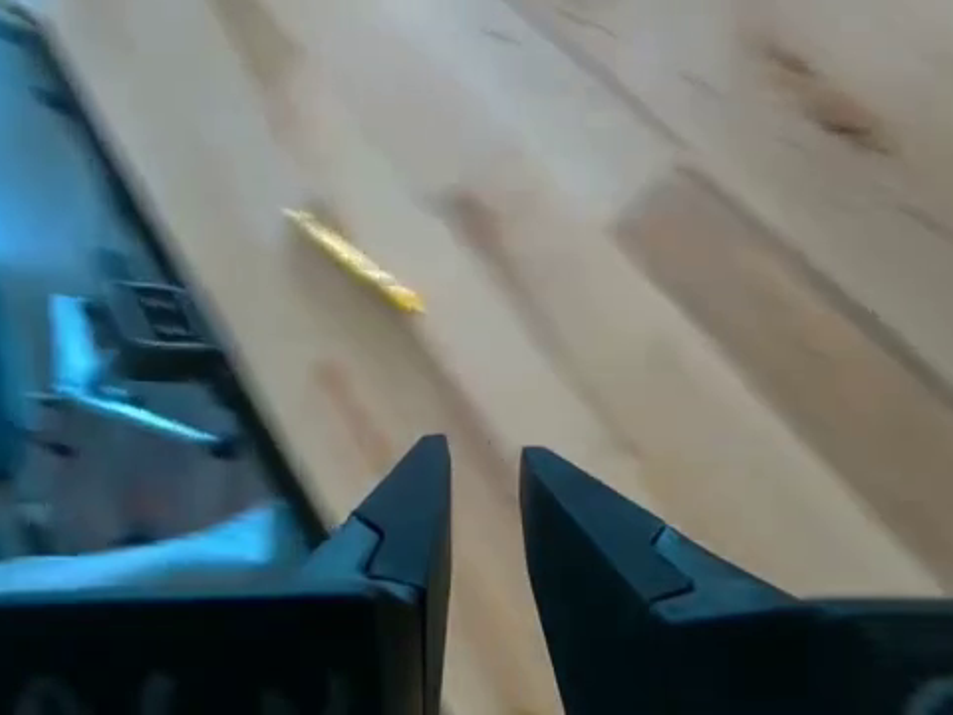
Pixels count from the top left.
Check whether the end effector's approach axis comes within 0.03 m of the yellow crayon. Return a boolean.
=> False
Along the gripper's pointing direction, how far is the fingertip plane from the yellow crayon? [meters] Number only.
=> 0.212
